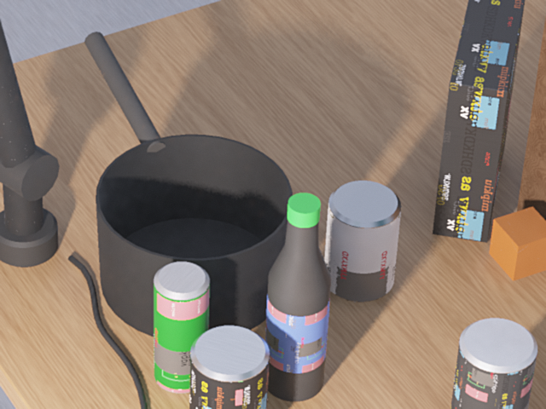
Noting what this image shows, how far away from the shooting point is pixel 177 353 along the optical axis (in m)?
2.012

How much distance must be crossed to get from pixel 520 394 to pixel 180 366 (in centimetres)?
33.0

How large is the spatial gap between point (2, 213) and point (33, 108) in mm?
231

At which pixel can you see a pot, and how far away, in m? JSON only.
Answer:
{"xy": [185, 214], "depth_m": 2.247}

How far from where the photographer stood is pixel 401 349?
2.112 metres

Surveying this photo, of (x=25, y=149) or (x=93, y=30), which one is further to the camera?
(x=93, y=30)

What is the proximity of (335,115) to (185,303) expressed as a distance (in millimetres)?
503

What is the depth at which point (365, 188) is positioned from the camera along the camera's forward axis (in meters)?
2.133

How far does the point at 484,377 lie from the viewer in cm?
194.9

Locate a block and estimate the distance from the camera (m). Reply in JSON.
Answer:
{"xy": [519, 243], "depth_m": 2.170}

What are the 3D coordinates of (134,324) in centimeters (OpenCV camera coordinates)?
(-14.1, 12.2, 211.6)

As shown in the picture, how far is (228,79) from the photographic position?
2452 millimetres

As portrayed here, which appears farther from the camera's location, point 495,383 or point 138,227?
point 138,227

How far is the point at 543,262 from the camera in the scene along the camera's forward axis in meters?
2.202

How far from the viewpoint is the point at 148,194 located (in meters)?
2.211

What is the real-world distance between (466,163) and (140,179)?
0.343 metres

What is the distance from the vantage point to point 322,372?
2.049 metres

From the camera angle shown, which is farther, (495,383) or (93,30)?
(93,30)

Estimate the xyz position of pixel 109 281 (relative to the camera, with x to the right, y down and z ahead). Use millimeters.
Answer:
(-166, 79, 2116)
